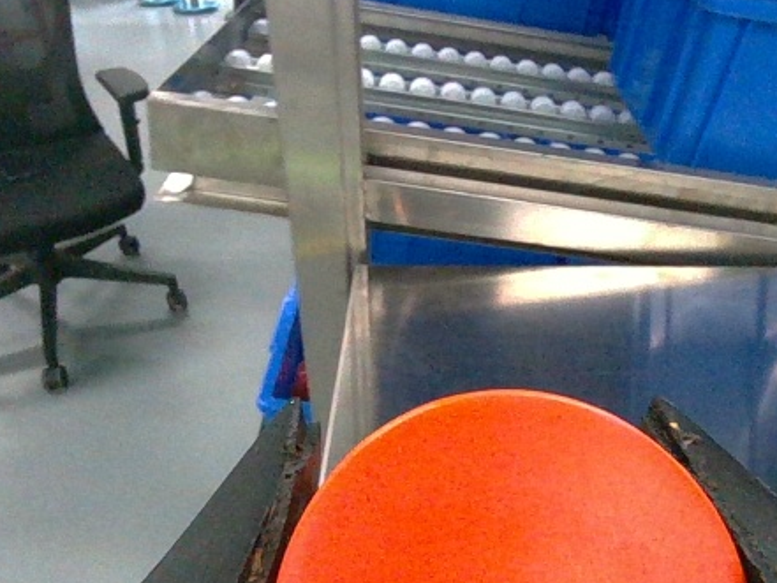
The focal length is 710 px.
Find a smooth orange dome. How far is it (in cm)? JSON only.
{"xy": [504, 534], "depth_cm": 6.5}
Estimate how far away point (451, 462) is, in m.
0.069
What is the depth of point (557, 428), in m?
0.071
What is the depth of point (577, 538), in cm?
6.6
